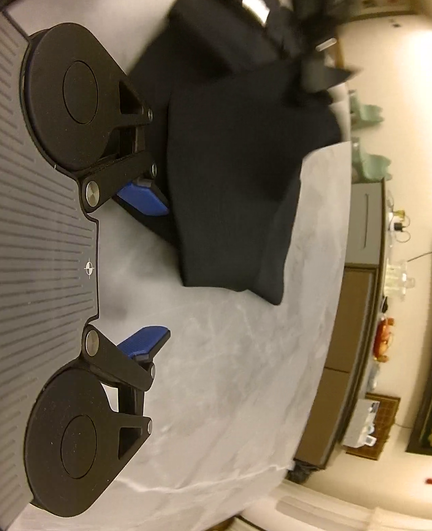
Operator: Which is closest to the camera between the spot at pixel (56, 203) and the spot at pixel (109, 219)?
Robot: It looks like the spot at pixel (56, 203) is nearer.
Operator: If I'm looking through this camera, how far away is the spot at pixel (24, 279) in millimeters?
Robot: 41 mm from the camera.
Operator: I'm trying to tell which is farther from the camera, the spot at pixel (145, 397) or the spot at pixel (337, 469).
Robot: The spot at pixel (337, 469) is deeper.
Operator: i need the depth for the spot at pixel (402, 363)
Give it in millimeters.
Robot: The spot at pixel (402, 363) sits about 1244 mm away.
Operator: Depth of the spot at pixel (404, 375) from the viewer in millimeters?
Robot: 1204 mm.
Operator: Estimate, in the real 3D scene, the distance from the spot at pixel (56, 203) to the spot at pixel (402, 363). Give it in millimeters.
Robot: That's roughly 1856 mm.
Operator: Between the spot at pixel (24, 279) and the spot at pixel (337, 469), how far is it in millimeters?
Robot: Looks like 2083 mm.
